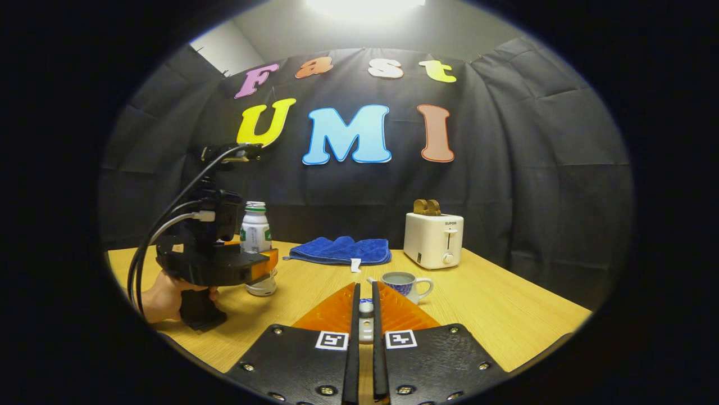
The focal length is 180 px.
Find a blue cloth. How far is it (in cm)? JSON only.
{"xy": [340, 250], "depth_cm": 50.8}
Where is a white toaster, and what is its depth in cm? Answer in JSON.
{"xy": [433, 241], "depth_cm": 42.9}
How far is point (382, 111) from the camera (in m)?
0.67
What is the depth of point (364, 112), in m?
0.68
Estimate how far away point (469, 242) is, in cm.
63.4
